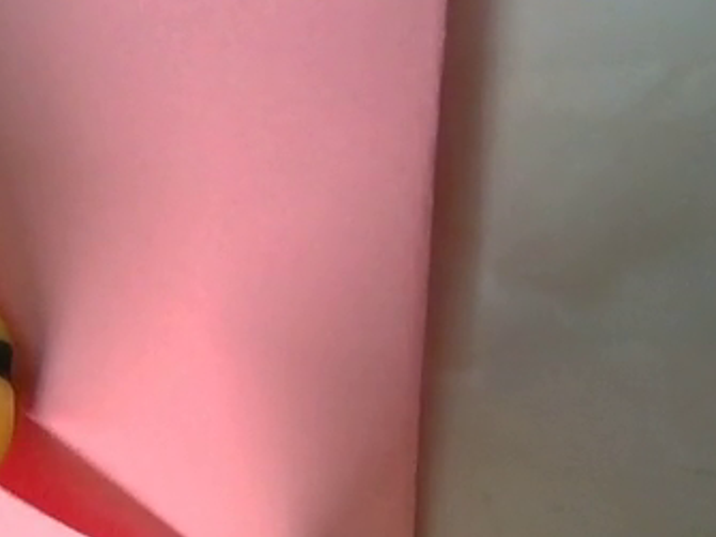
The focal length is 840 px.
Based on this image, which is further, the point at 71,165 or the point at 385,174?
the point at 71,165

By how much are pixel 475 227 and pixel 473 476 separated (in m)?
0.022

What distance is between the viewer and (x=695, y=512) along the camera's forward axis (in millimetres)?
65

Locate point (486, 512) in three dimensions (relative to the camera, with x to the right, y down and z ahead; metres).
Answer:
(0.011, 0.022, 0.075)

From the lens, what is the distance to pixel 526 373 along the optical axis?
7.0cm

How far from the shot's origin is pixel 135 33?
8.4 centimetres

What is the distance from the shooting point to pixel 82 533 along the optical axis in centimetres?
11.1

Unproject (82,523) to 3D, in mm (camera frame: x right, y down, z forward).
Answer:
(-38, 35, 111)

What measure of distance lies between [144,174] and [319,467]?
0.036 m

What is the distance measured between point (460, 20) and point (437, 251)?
0.018 metres

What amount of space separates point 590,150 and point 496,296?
1.4 cm

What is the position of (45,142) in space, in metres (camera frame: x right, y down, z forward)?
(-0.036, -0.014, 0.095)

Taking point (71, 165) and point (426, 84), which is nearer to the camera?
point (426, 84)

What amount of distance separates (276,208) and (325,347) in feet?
0.046

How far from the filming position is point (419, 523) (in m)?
0.079

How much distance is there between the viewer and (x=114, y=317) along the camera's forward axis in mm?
96

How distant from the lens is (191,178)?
0.085 metres

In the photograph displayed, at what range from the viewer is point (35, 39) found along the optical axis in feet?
0.302

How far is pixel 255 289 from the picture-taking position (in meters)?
0.084
